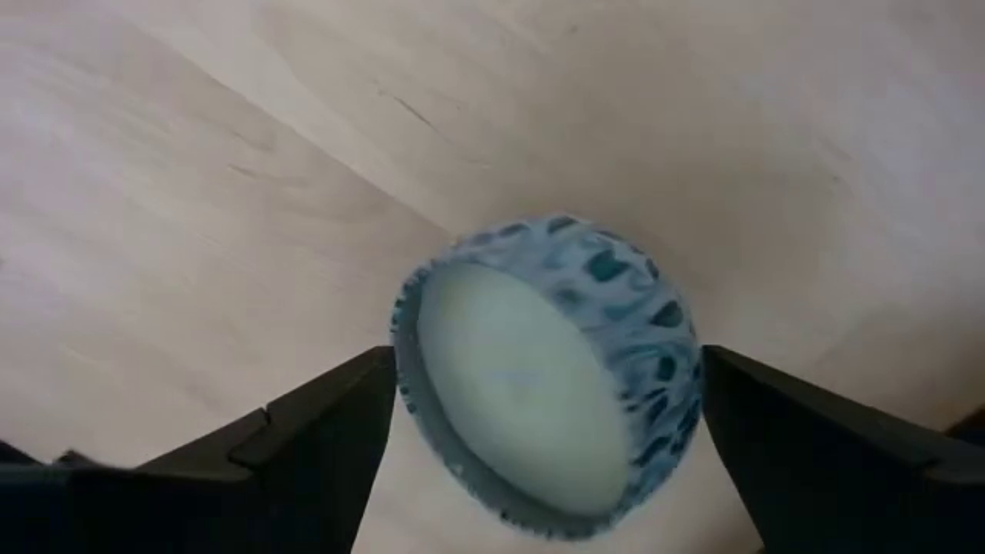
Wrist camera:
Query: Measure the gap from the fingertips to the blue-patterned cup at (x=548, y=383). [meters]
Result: 0.007 m from the fingertips.
